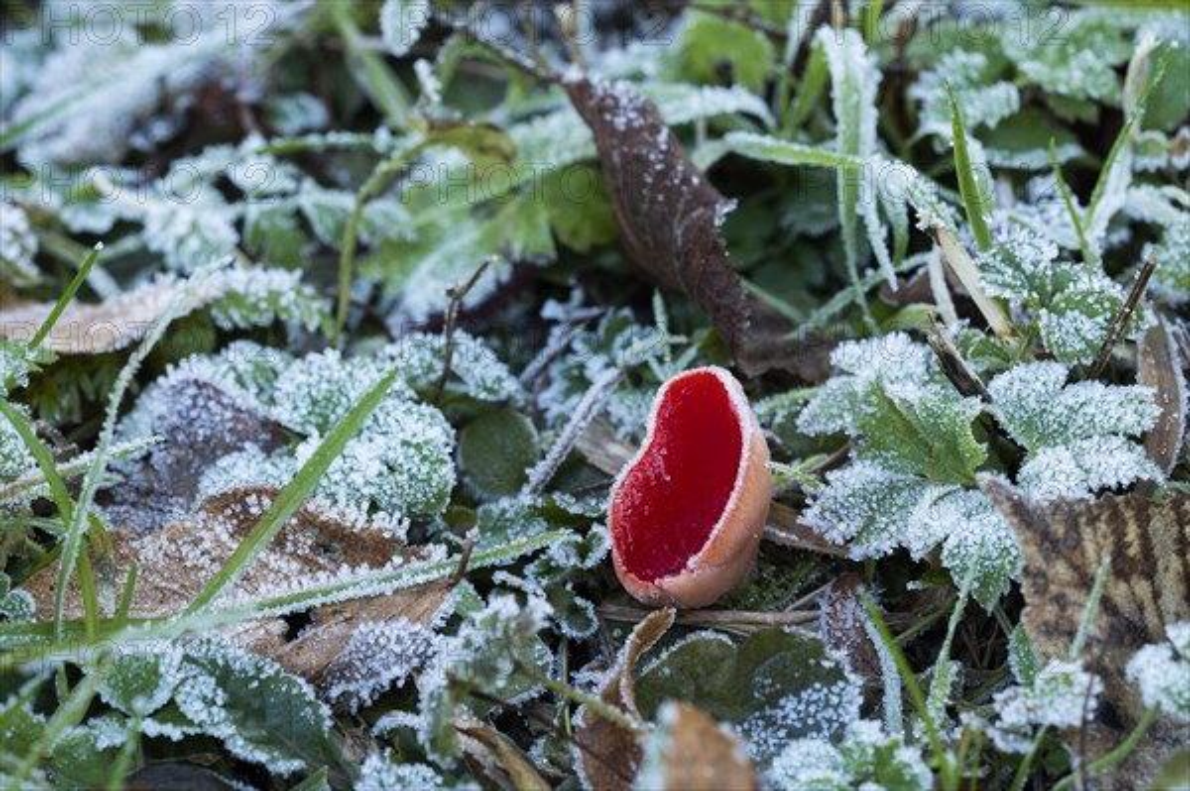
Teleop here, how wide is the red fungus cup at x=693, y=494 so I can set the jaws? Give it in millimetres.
21mm.
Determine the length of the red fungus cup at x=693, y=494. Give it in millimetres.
33mm.
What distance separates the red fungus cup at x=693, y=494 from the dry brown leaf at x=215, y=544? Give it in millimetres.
67mm.
